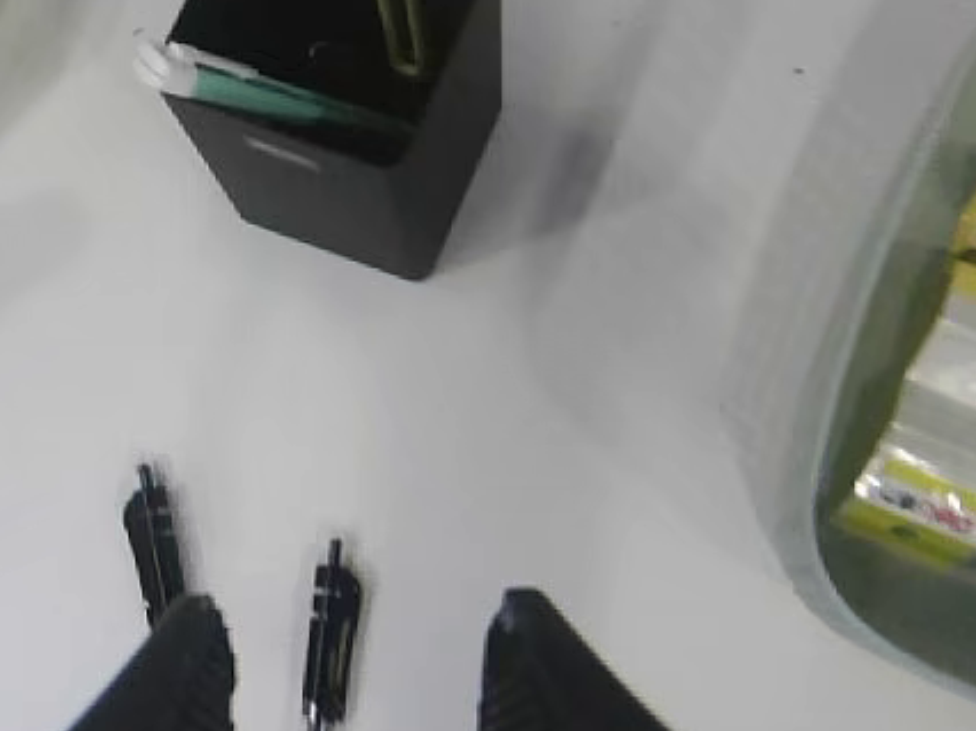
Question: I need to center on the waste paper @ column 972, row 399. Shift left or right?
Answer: Right

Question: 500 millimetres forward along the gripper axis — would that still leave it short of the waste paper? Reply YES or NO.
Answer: NO

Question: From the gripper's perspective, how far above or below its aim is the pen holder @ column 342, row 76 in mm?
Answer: Up by 9 millimetres

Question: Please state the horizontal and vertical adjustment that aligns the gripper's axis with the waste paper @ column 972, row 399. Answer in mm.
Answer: Right by 182 millimetres; down by 63 millimetres

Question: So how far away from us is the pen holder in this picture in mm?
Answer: 398 millimetres

